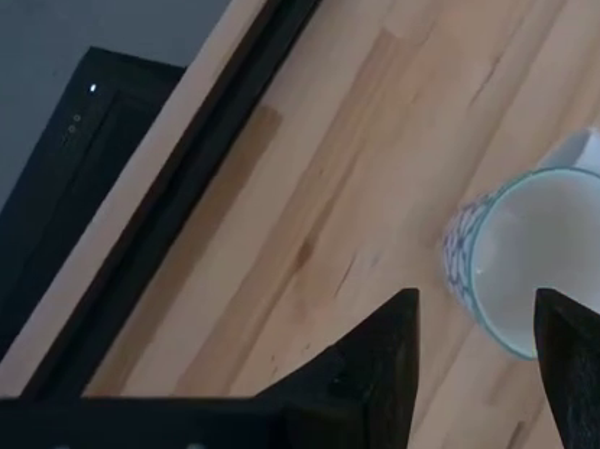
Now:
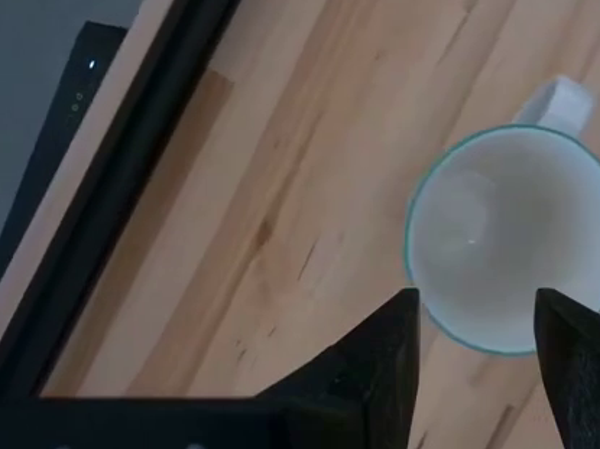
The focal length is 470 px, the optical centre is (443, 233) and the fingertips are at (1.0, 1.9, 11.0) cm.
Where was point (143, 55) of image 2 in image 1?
[211, 85]
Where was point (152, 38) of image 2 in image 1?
[220, 71]
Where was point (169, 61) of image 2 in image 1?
[231, 92]
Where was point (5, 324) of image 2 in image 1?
[59, 326]
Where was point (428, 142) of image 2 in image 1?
[458, 176]
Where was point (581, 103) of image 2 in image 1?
out of view
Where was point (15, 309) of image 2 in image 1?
[69, 314]
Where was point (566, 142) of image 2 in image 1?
[599, 182]
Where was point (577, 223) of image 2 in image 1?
out of view
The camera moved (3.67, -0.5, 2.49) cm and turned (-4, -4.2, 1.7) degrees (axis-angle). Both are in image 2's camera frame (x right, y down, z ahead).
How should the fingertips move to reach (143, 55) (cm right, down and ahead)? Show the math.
In image 1: (211, 85)
Lens distortion: small
With the camera's turn undone = (211, 85) rotated by (4, 4.2, -1.7) degrees = (243, 60)
Shift in x = 243 - 143 = 100 px
Pixels from centre = 243 - 443 = -200 px
Depth = (focal length · move right - pixels from centre · move ahead) / shift = (470 · 3.67 - (-200) · 2.49) / 100 = (1724.9 - (-498)) / 100 = 2222.9 / 100 = 22.2 cm
Right of the camera ≈ -14.3 cm
Down from the camera ≈ -8.5 cm
Offset = (right, down, depth) - fingertips = (-14.3, -8.5, 22.2) - (1.0, 1.9, 11.0) = (-15.3, -10.4, 11.2) cm
Between the fingers? no
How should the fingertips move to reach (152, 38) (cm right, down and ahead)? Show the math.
In image 1: (220, 71)
Lens distortion: small
With the camera's turn undone = (220, 71) rotated by (4, 4.2, -1.7) degrees = (251, 45)
Shift in x = 251 - 152 = 99 px
Pixels from centre = 251 - 443 = -192 px
Depth = (focal length · move right - pixels from centre · move ahead) / shift = (470 · 3.67 - (-192) · 2.49) / 99 = (1724.9 - (-478.08)) / 99 = 2202.98 / 99 = 22.3 cm
Right of the camera ≈ -14.0 cm
Down from the camera ≈ -9.3 cm
Offset = (right, down, depth) - fingertips = (-14.0, -9.3, 22.3) - (1.0, 1.9, 11.0) = (-15.0, -11.2, 11.3) cm
Between the fingers? no
